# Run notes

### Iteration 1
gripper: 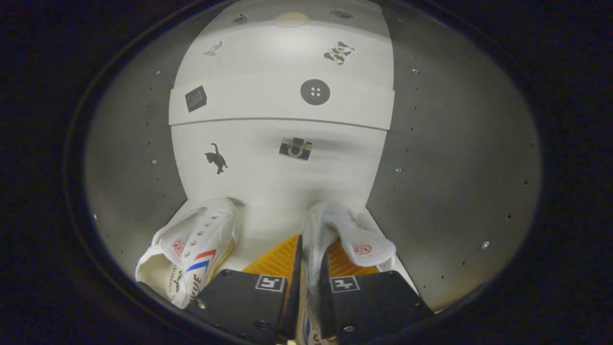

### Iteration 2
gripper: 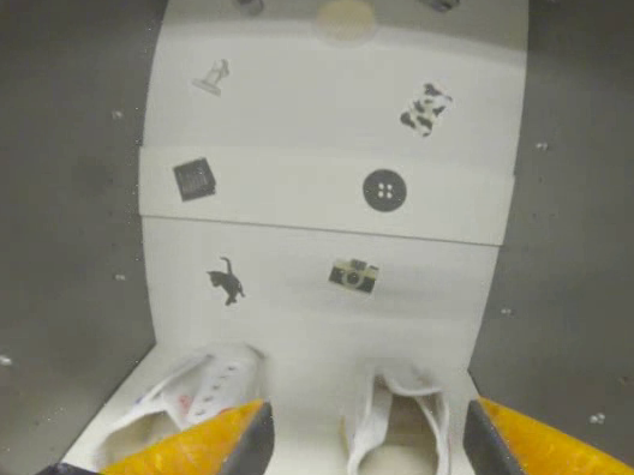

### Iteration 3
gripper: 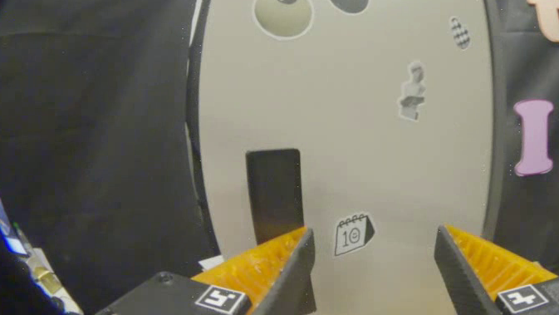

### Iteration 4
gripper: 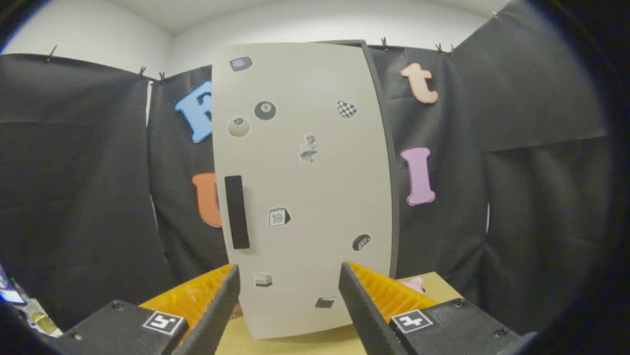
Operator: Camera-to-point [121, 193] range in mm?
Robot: about 758 millimeters
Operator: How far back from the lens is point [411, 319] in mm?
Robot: about 69 millimeters
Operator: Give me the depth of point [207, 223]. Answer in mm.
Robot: about 1003 millimeters
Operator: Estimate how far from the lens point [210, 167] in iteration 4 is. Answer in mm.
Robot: about 1020 millimeters
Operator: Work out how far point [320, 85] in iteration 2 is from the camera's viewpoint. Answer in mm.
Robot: about 328 millimeters
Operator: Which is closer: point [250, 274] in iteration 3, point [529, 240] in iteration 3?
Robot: point [250, 274] in iteration 3
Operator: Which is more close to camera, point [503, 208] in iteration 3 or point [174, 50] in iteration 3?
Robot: point [503, 208] in iteration 3
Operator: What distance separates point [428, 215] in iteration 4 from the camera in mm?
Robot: about 1011 millimeters
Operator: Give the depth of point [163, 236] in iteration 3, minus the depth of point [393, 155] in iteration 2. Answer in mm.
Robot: 685 millimeters
